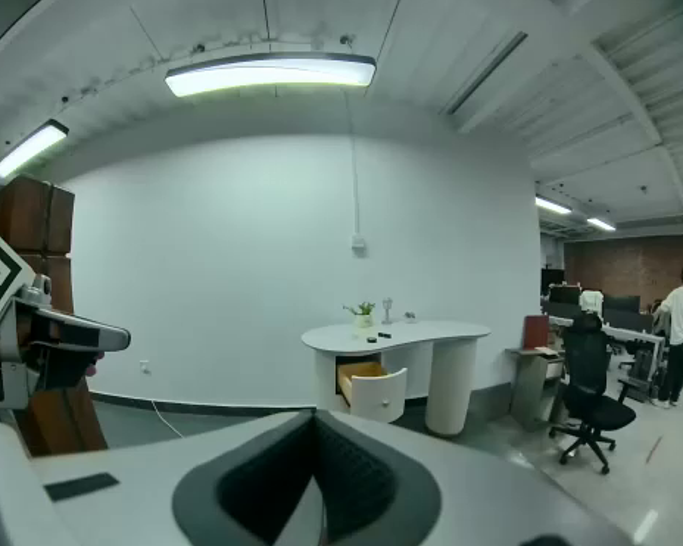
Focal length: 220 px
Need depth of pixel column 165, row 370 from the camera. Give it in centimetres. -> I'd say 134.6 cm.
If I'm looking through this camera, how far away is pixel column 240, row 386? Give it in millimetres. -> Estimated at 1446 mm.
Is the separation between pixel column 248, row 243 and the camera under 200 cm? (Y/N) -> Y.
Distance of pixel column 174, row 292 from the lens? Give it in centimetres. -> Around 139.3 cm.
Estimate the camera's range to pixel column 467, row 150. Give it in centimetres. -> It's 184.1 cm away.
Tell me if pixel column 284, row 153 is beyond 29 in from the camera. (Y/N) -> Y.
